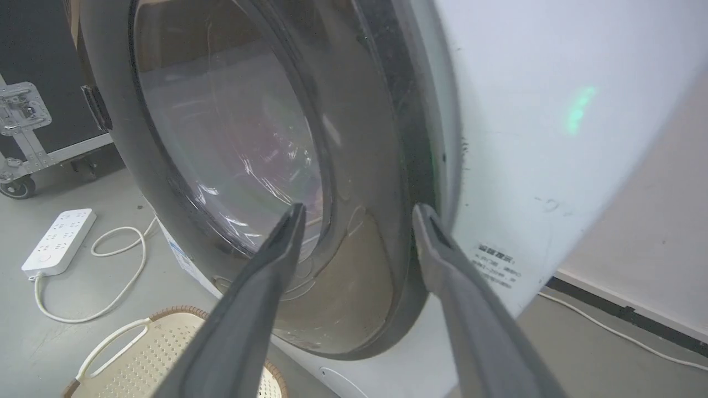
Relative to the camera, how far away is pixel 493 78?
0.126 meters

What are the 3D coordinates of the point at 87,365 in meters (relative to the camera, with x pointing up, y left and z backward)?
(-0.245, 0.386, -0.368)

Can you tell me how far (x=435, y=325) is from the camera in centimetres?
23.3

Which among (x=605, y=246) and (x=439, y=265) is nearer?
(x=439, y=265)

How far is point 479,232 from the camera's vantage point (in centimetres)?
16.7

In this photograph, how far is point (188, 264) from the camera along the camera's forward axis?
60.1cm

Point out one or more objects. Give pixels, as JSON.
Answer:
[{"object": "door", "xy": [232, 127]}]

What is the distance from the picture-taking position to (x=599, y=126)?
0.112 metres

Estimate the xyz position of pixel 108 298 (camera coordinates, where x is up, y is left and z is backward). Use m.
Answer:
(-0.243, 0.585, -0.623)

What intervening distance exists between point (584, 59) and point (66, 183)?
144.7cm

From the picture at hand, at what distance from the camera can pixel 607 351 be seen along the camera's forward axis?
1.968 ft

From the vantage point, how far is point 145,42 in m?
0.283

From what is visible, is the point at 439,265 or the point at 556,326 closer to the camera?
the point at 439,265

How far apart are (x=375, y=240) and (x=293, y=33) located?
114 mm

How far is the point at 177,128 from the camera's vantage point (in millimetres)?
349

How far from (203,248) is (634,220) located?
0.830m

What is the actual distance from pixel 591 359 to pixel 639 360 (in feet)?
0.411

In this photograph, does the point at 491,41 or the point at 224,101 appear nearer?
the point at 491,41
